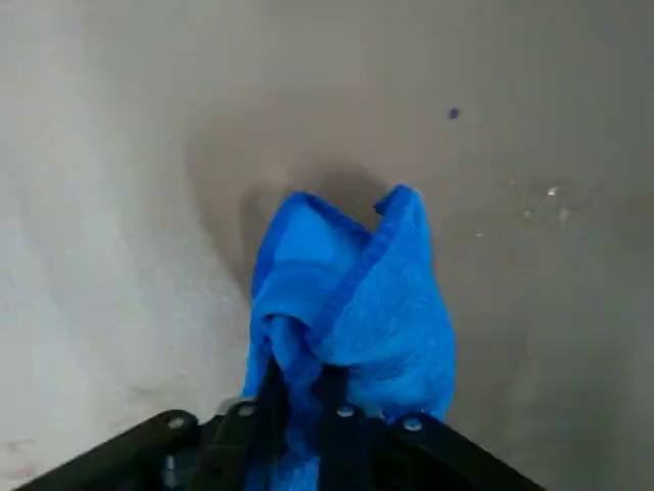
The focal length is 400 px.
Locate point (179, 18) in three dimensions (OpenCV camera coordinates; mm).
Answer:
(-47, -73, 124)

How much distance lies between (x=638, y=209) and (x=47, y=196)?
218 millimetres

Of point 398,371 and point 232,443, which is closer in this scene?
point 232,443

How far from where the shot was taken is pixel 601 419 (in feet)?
0.59

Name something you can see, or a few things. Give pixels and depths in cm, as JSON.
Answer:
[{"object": "rag", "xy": [347, 298], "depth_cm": 12.4}]

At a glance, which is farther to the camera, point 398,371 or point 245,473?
point 398,371

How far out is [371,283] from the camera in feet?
0.41

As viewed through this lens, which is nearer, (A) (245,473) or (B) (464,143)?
(A) (245,473)

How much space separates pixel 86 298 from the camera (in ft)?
0.52

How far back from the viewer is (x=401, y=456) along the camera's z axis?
0.10 meters

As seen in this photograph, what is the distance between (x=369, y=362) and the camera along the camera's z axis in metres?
0.13

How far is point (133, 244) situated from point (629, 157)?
7.26 inches

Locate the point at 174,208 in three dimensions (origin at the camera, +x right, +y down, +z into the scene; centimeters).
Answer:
(-5.7, -1.6, 14.6)

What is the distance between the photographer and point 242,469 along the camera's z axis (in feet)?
0.26

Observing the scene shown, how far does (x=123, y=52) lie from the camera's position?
128 mm

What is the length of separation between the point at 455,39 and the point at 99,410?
0.21 m

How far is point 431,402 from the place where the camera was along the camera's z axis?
0.445ft

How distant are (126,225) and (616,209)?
183 millimetres
